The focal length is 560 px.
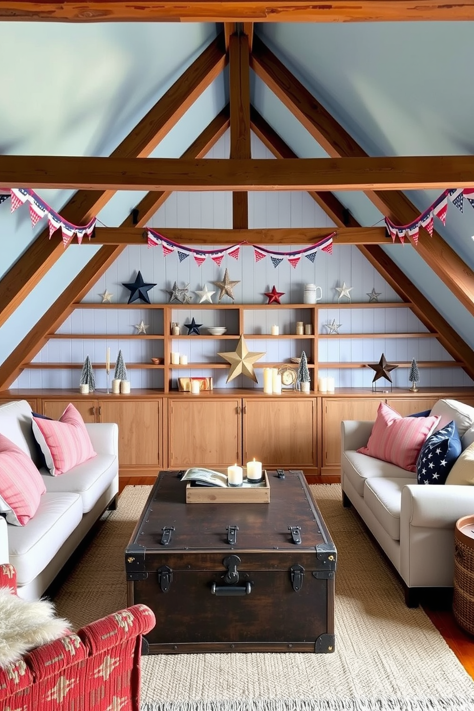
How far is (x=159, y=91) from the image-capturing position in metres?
4.02

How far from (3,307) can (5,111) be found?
151 cm

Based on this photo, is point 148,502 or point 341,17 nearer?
point 341,17

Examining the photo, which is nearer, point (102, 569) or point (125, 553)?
point (125, 553)

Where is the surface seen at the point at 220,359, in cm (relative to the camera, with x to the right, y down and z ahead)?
(-17, 4, 579)

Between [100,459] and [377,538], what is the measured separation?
1962 mm

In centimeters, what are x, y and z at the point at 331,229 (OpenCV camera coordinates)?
(79, -106, 472)

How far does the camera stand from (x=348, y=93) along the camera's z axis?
3.72 m

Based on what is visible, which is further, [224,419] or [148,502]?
[224,419]

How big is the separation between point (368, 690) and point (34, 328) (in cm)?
431

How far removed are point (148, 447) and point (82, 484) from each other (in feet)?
5.86

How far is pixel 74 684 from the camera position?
1.53 m

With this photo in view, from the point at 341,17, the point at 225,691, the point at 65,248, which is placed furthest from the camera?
the point at 65,248

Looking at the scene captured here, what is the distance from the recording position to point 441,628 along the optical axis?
2695 millimetres

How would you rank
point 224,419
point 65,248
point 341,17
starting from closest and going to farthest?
point 341,17 < point 65,248 < point 224,419

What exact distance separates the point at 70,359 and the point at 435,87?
4.18m

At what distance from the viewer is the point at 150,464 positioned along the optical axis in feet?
17.2

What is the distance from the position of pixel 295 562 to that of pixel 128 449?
3.00 metres

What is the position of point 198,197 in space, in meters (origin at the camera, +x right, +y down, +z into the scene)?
(-0.40, -1.61, 5.75)

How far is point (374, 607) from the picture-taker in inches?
114

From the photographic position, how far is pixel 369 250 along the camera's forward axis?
5.52 m

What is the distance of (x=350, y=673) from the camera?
2369 mm

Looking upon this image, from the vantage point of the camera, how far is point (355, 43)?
126 inches
